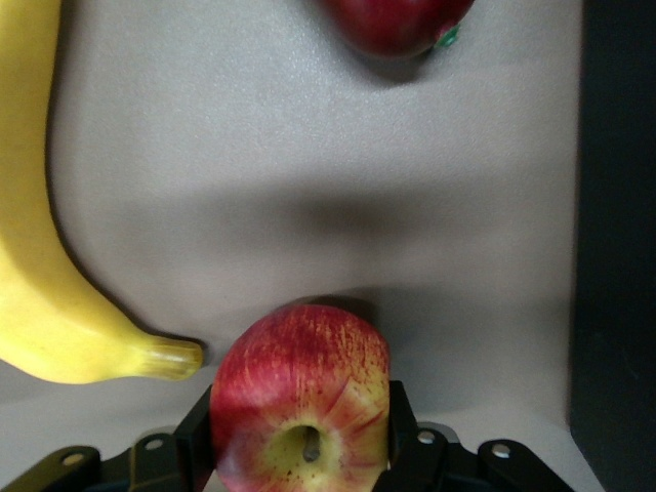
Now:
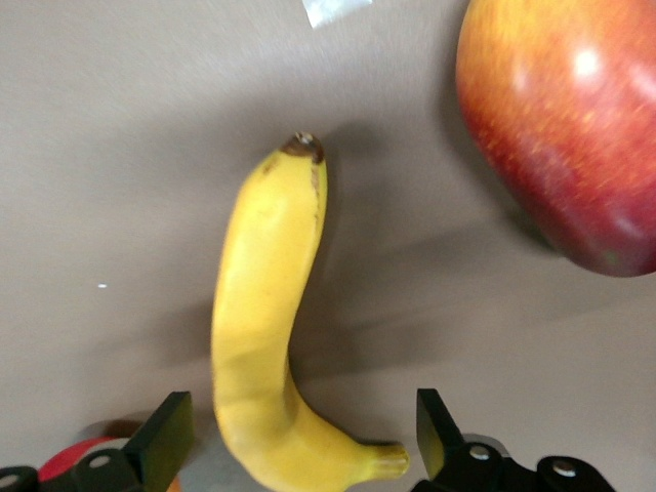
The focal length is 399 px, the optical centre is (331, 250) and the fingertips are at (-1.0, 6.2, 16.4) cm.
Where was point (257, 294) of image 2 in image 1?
out of view
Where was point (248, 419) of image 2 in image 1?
out of view
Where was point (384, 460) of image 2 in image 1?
[162, 352]
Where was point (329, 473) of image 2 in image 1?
[64, 337]
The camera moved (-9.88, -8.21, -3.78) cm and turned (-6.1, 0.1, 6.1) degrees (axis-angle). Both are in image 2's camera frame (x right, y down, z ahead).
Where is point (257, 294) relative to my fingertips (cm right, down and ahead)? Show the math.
In image 1: out of view, so can't triangulate
Depth by eye ≈ 14.5 cm
Right of the camera = (x − centre x) × depth / focal length = (257 − 331) × 14.5 / 399 = -2.7 cm
Down from the camera = (y − centre y) × depth / focal length = (294 − 250) × 14.5 / 399 = 1.6 cm
Offset = (right, down, depth) − fingertips = (-2.7, 1.6, 14.5) − (-1.0, 6.2, 16.4) = (-1.7, -4.6, -1.9) cm
Between the fingers? no
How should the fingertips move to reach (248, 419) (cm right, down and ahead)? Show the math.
In image 1: out of view, so can't triangulate
Depth by eye ≈ 16.5 cm
Right of the camera = (x − centre x) × depth / focal length = (248 − 331) × 16.5 / 399 = -3.4 cm
Down from the camera = (y − centre y) × depth / focal length = (419 − 250) × 16.5 / 399 = 7.0 cm
Offset = (right, down, depth) − fingertips = (-3.4, 7.0, 16.5) − (-1.0, 6.2, 16.4) = (-2.4, 0.8, 0.1) cm
Between the fingers? maybe
